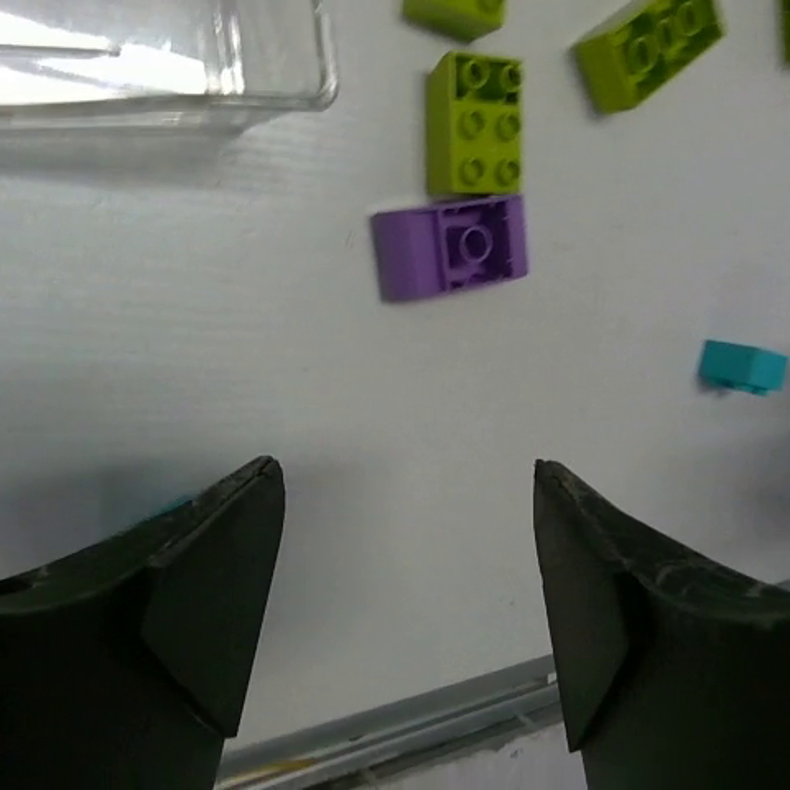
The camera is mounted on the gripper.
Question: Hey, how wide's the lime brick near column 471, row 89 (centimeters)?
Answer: 3.5 centimeters

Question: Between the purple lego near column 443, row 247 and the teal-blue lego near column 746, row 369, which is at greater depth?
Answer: the teal-blue lego

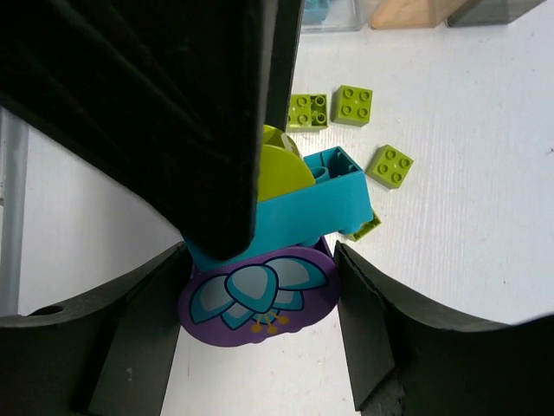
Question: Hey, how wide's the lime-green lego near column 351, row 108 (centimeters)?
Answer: 3.6 centimeters

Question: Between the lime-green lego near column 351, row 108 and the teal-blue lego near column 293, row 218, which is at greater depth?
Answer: the lime-green lego

